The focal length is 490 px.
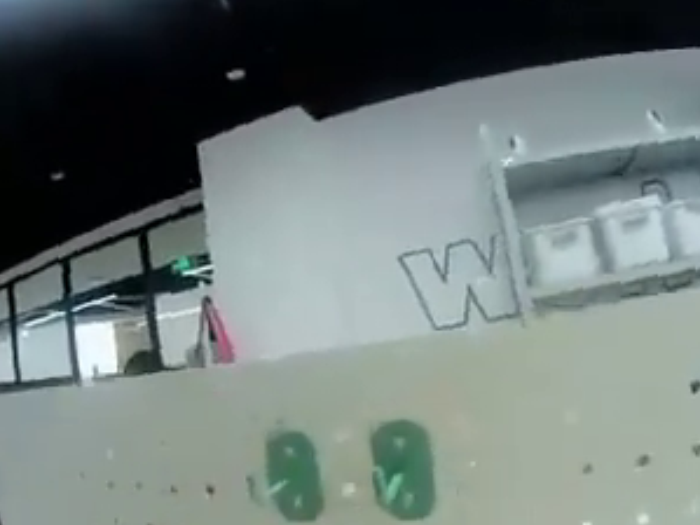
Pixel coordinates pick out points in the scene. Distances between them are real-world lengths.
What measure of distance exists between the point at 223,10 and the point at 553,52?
6.144 ft

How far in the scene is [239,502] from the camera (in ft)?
0.72

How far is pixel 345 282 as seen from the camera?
110.29 inches

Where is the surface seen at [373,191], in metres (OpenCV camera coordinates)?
(0.137, -0.413, 2.840)

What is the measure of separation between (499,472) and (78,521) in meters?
0.27

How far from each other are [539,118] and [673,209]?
39.99 inches

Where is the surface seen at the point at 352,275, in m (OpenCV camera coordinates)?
(0.014, 0.072, 2.799)

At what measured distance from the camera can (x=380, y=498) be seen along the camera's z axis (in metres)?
0.20

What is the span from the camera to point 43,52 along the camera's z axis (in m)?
2.02

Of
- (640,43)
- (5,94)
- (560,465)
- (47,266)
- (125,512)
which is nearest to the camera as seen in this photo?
(560,465)

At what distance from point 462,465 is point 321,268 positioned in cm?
266.4

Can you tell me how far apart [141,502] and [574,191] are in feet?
8.56

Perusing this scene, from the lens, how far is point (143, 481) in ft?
0.79

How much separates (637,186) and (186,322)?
3397 millimetres

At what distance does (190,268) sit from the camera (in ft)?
12.81

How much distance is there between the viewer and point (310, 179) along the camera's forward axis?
9.698 feet

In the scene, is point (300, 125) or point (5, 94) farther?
point (300, 125)

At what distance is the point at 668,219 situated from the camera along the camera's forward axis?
1829 mm

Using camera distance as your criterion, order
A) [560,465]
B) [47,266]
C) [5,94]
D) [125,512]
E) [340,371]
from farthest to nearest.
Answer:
[47,266]
[5,94]
[125,512]
[340,371]
[560,465]

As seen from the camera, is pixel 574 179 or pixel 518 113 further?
pixel 518 113

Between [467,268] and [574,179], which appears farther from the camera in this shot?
[467,268]

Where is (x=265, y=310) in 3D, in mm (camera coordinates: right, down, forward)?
(-497, 282, 2893)

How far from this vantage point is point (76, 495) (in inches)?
10.26
